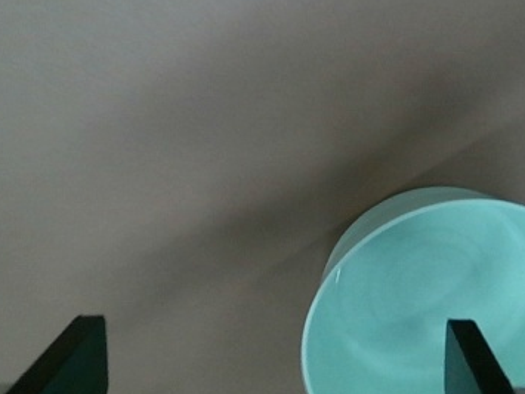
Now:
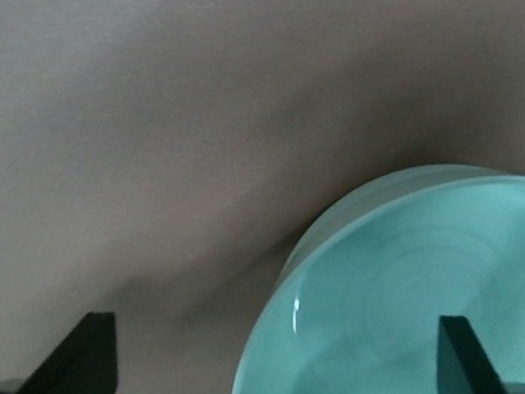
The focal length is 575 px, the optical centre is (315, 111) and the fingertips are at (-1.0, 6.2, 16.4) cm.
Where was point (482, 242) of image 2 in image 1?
[470, 241]
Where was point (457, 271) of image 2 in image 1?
[450, 261]
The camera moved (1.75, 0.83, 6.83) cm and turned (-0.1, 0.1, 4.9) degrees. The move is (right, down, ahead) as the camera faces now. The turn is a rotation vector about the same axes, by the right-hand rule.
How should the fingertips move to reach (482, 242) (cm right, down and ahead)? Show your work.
In image 1: (470, 241)
Lens distortion: small
Corrected for the turn = (470, 241) rotated by (0.1, -0.1, -4.9) degrees = (479, 226)
Disparity in y = 226 - 242 = -16 px
Pixels from centre = 226 - 111 = 115 px
Depth = (focal length * move down - pixels from centre * move ahead) / disparity = (575 * 0.83 - 115 * 6.83) / (-16) = (477.25 - 785.45) / (-16) = -308.2 / (-16) = 19.3 cm
Right of the camera = (x - centre x) * depth / focal length = (482 - 315) * 19.3 / 575 = 5.6 cm
Down from the camera = (y - centre y) * depth / focal length = (242 - 111) * 19.3 / 575 = 4.4 cm
From the fingertips = (right, down, depth) - fingertips = (5.6, 4.4, 19.3) - (-1.0, 6.2, 16.4) = (6.6, -1.8, 2.9) cm
Would closing now pinch that exact spot? no
